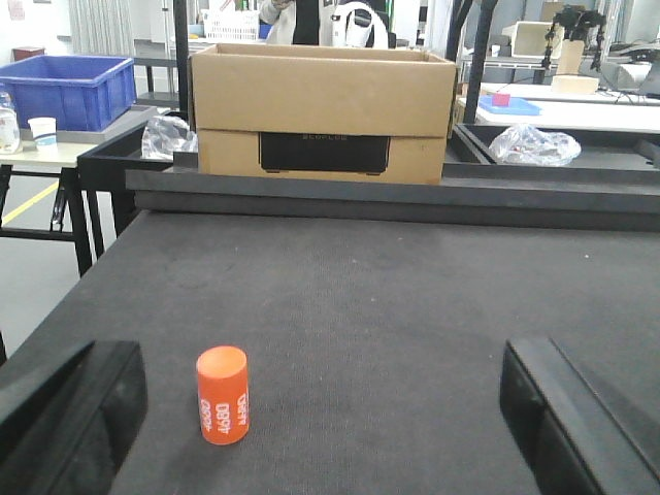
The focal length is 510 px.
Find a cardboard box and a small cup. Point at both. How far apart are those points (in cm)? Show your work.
Cardboard box: pixel (294, 112), depth ≈ 92.0 cm
Small cup: pixel (42, 126), depth ≈ 143.7 cm
Gap in the image plane ≈ 72.9 cm
Depth gap = 143.7 - 92.0 = 51.7 cm
Distance = √(gap in the image plane² + depth gap²) = √(72.9² + 51.7²) = 89.4 cm
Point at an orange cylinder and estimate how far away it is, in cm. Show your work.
Location: (221, 365)
Edge pixels: (221, 346), (225, 443)
Size in the image = √((225 - 221)² + (443 - 346)²) = 97 px
Actual size ≈ 8.9 cm
Depth = focal length · actual size / size in the image = 510 · 8.9 / 97 = 46.8 cm
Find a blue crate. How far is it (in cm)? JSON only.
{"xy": [86, 92], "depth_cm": 150.3}
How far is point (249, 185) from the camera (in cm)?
95.1
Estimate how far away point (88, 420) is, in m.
0.084
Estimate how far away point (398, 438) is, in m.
0.498
